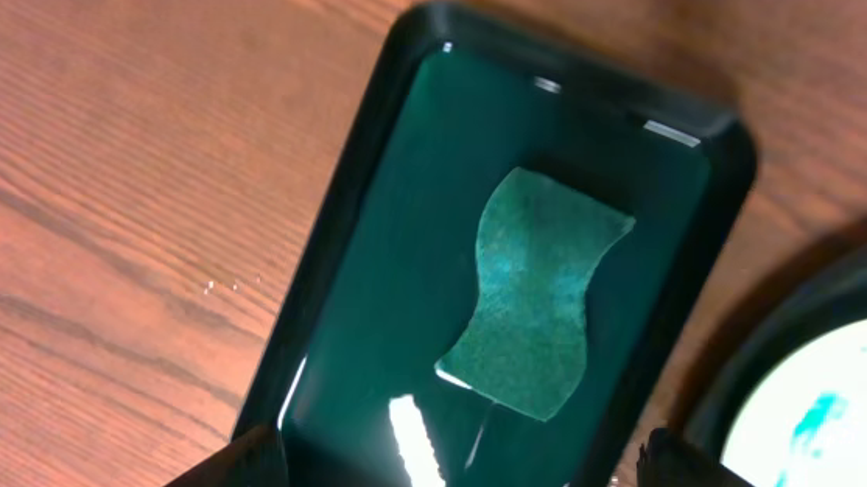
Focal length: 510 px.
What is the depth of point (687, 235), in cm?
26.7
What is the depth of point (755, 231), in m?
0.269
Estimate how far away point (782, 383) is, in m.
0.262
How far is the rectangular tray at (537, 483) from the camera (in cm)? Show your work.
Actual size ~ 19.0 cm
Opposite edges: (312, 235), (659, 373)
Size in pixels = sqrt((659 - 312)**2 + (373 - 235)**2) = 373 px
Depth = focal length * actual size / size in pixels = 510 * 19.0 / 373 = 26.0 cm
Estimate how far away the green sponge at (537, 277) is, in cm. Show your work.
Actual size ~ 11.3 cm
Opposite edges: (497, 401), (567, 188)
Size in pixels = sqrt((567 - 497)**2 + (401 - 188)**2) = 224 px
Depth = focal length * actual size / size in pixels = 510 * 11.3 / 224 = 25.7 cm
